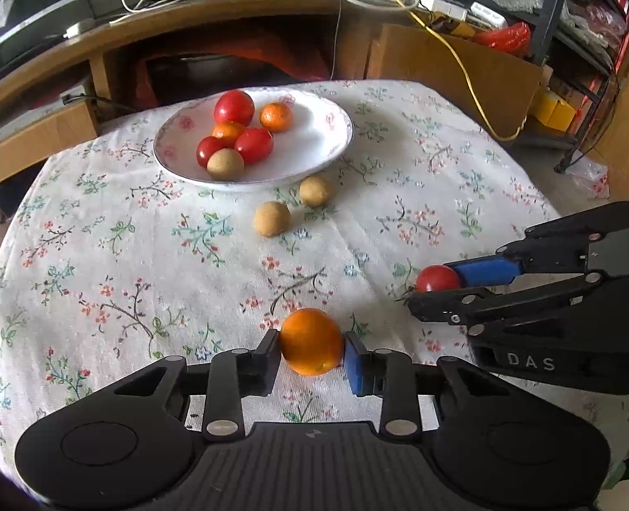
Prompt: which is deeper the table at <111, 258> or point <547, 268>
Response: the table at <111, 258>

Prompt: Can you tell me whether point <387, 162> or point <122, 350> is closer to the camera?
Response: point <122, 350>

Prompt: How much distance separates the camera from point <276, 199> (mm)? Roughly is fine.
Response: 243mm

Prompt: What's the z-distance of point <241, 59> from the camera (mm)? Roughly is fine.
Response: 411mm

